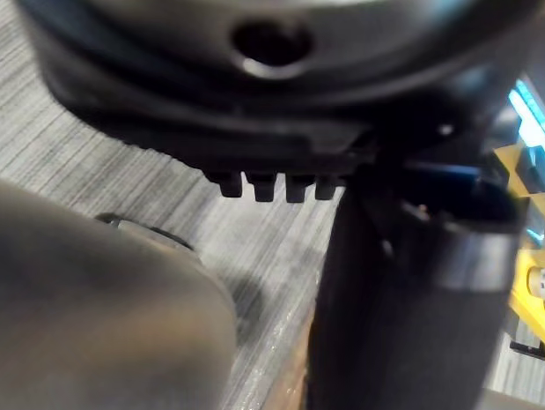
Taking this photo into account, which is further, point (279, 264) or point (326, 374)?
point (279, 264)

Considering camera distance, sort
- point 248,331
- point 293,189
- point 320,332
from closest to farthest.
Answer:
point 320,332 < point 293,189 < point 248,331

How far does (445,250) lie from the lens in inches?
1.63

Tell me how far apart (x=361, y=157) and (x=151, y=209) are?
59.0cm

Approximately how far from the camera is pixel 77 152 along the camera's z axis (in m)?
0.544

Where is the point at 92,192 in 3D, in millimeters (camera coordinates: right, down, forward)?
(-358, -24, 547)

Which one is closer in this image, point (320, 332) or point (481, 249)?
point (481, 249)

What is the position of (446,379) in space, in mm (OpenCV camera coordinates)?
(33, 33, 47)

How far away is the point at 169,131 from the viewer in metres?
0.057

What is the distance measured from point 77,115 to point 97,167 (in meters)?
0.591

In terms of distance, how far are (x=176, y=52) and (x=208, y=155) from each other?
2.6cm

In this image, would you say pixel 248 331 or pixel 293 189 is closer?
pixel 293 189

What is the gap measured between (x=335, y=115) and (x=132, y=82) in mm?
37

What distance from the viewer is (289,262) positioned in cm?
68.9

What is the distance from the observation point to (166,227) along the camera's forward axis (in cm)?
58.7

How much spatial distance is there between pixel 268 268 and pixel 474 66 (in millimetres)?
650

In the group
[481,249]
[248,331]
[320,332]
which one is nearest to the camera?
[481,249]

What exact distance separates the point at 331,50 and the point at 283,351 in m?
0.742

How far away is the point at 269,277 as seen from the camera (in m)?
0.665

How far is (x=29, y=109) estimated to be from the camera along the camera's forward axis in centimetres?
51.9

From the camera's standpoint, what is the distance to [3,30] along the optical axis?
509 millimetres

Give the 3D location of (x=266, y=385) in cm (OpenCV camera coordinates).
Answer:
(-1.5, 45.4, 64.3)

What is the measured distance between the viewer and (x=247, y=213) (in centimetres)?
65.5
